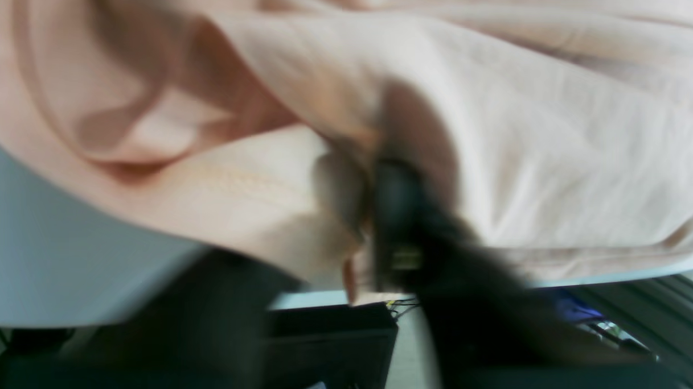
Which lies at the greater depth: the spot at pixel x=58, y=32 or the spot at pixel x=87, y=272? Answer: spot at pixel x=87, y=272
Need depth of the spot at pixel x=667, y=342 from the camera. Report lengths in meters. Digits only. Answer: 0.265
depth check: the spot at pixel x=210, y=46 vs the spot at pixel x=521, y=40, which is farther Answer: spot at pixel x=521, y=40
